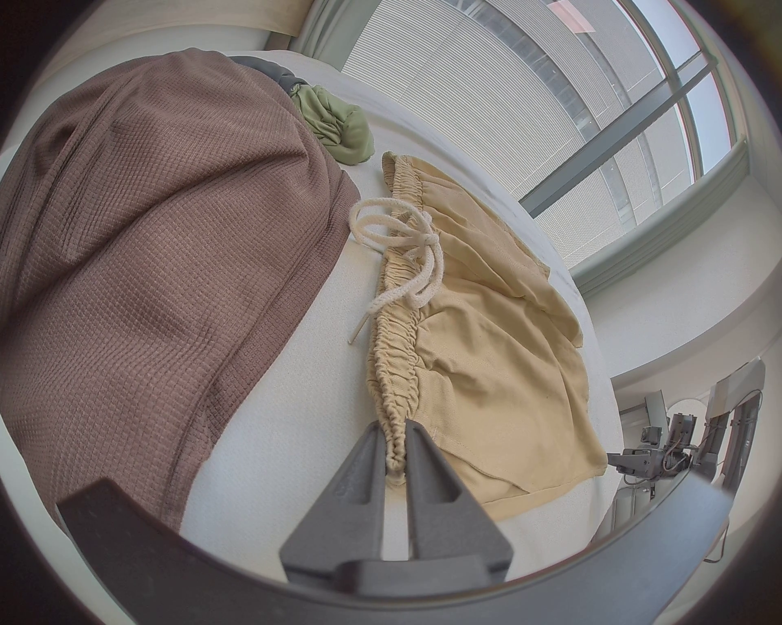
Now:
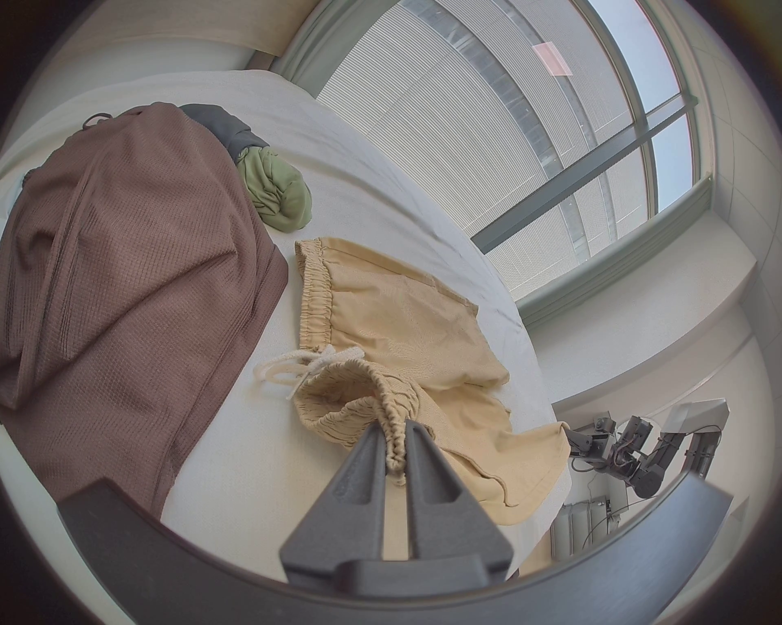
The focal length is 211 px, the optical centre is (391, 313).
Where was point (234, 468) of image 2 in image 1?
[309, 428]
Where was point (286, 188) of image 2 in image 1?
[347, 118]
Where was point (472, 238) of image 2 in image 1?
[518, 202]
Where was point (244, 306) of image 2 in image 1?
[319, 215]
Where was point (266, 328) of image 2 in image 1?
[344, 248]
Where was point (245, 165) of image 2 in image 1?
[299, 98]
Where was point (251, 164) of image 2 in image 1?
[306, 97]
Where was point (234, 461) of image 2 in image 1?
[309, 416]
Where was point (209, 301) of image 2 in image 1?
[277, 201]
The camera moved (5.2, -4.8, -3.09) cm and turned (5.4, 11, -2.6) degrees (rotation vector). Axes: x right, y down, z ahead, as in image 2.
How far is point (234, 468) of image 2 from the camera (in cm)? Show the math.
Same point in image 1: (309, 428)
Lens distortion: too large to triangulate
Depth by eye ≈ 10.1 cm
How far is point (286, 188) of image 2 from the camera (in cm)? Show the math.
Same point in image 1: (347, 118)
Lens distortion: too large to triangulate
Depth by eye ≈ 21.2 cm
